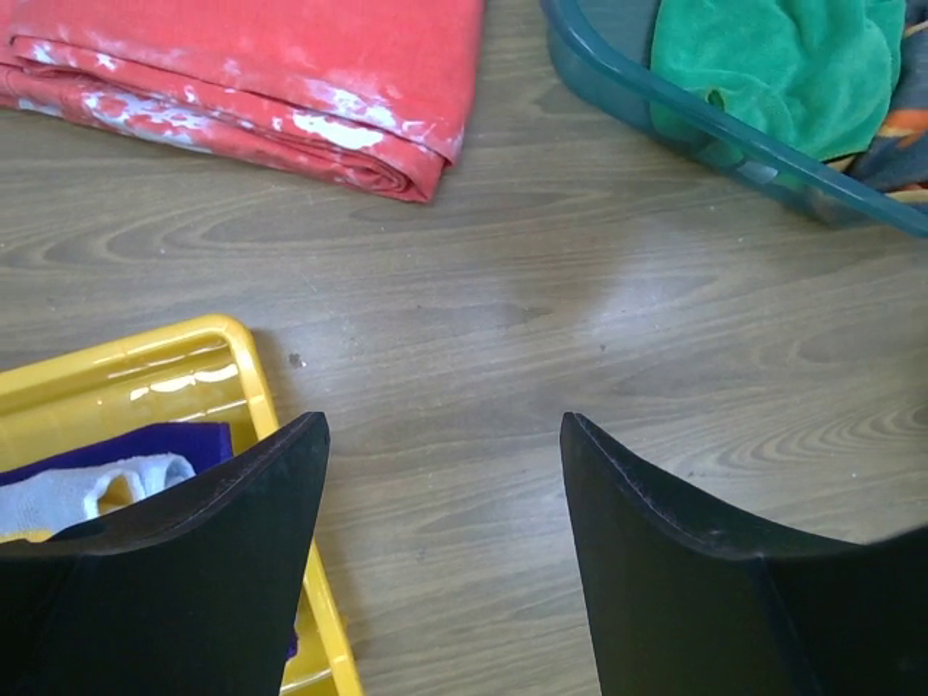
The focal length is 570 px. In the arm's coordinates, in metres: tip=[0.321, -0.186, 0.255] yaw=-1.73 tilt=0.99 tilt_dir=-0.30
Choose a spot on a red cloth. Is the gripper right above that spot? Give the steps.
Red cloth: at (350, 93)
Going straight down, the gripper lands at: (389, 417)
Error right in the image: about -0.029 m
Error up in the image: about 0.197 m
Image right, in the arm's axes = (cos(yaw), sin(yaw)) = (cos(-1.73), sin(-1.73)) = (-0.159, -0.987)
Image up, in the arm's axes = (-sin(yaw), cos(yaw)) = (0.987, -0.159)
Move = error right * image right + error up * image up = -0.029 * (-0.159, -0.987) + 0.197 * (0.987, -0.159) = (0.199, -0.003) m
Target = tip + move = (0.321, -0.186) + (0.199, -0.003) = (0.520, -0.189) m
Distance to move = sqrt(0.199^2 + (-0.003)^2) = 0.199 m
Lined up (within 0.02 m)? 0.199 >= 0.02, so no
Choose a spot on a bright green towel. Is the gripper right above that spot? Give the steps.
Bright green towel: at (801, 68)
Going straight down, the gripper lands at: (389, 417)
Error right in the image: about 0.290 m
Error up in the image: about 0.248 m
Image right, in the arm's axes = (cos(yaw), sin(yaw)) = (cos(-1.73), sin(-1.73)) = (-0.159, -0.987)
Image up, in the arm's axes = (-sin(yaw), cos(yaw)) = (0.987, -0.159)
Move = error right * image right + error up * image up = 0.290 * (-0.159, -0.987) + 0.248 * (0.987, -0.159) = (0.199, -0.326) m
Target = tip + move = (0.321, -0.186) + (0.199, -0.326) = (0.520, -0.512) m
Distance to move = sqrt(0.199^2 + (-0.326)^2) = 0.382 m
Lined up (within 0.02 m)? 0.382 >= 0.02, so no
